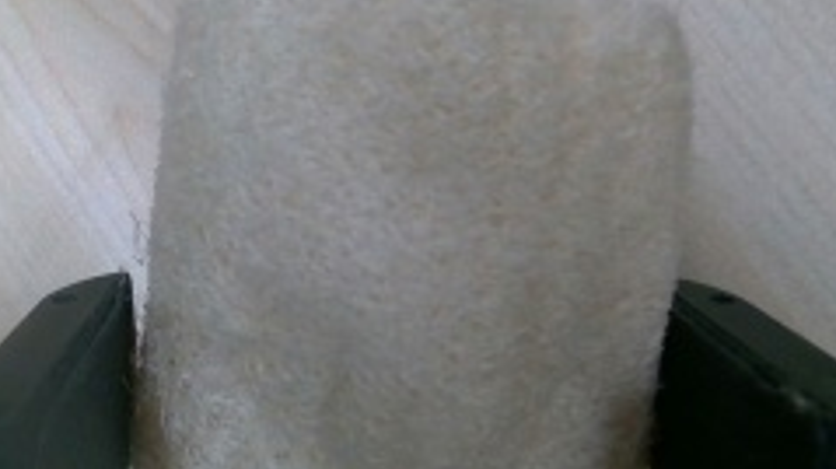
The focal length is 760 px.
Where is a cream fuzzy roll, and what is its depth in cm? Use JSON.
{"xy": [411, 313], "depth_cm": 7.1}
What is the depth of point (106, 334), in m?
0.09
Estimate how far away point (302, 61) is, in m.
0.07
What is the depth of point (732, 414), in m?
0.08
